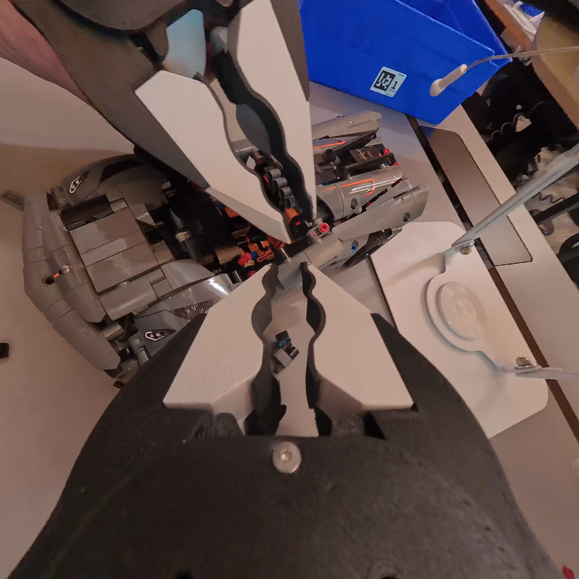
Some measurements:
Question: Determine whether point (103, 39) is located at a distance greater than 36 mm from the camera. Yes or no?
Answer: yes

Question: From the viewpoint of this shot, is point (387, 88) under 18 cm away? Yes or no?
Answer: no

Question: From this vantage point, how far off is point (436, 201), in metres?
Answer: I'd estimate 0.331 m.

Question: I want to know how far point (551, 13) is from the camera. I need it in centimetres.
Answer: It's about 15.0 cm away.

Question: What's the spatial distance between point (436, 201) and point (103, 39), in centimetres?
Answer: Best guess: 36.5 cm.

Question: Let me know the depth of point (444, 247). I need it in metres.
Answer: Close to 0.295 m.

